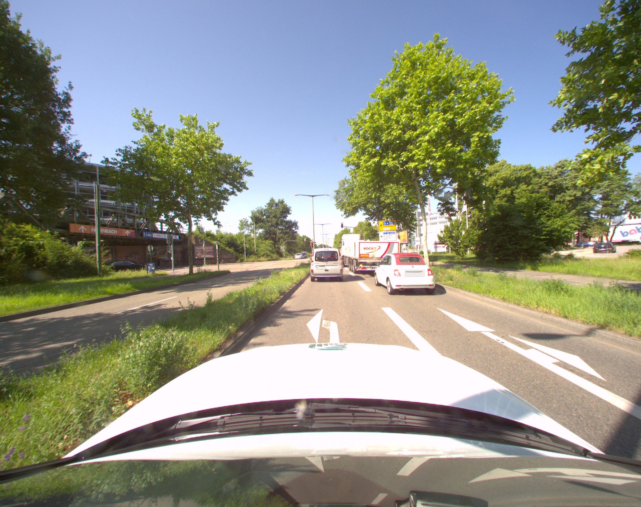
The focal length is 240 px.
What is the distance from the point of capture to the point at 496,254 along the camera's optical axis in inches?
733

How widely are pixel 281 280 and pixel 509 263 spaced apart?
16.9 m

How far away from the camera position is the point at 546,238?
1708 cm

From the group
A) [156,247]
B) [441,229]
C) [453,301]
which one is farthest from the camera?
[156,247]

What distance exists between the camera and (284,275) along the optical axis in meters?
13.6

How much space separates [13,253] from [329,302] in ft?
82.0

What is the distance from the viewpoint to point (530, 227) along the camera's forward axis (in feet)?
56.0

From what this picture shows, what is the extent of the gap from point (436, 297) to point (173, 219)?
861 inches

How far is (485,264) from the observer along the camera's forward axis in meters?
19.4

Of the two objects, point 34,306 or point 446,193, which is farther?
point 446,193

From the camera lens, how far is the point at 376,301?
23.7 feet

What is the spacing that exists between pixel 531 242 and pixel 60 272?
35.2 metres

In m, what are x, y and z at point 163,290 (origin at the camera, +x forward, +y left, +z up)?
(12.76, 8.58, -2.03)

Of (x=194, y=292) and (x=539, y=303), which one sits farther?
(x=194, y=292)

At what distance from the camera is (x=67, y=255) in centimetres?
2000

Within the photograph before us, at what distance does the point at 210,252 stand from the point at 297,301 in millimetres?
49846

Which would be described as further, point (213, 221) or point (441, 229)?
point (441, 229)

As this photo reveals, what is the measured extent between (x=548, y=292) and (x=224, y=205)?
23069mm

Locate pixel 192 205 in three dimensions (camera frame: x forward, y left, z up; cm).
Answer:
(1972, 1088, 381)

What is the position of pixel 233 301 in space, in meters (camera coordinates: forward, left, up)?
(6.53, 2.49, -1.32)

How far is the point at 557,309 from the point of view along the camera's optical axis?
4993 mm

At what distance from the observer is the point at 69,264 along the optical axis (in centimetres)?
1963

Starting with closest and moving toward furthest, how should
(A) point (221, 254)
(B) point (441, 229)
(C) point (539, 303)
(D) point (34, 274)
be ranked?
(C) point (539, 303) < (D) point (34, 274) < (B) point (441, 229) < (A) point (221, 254)
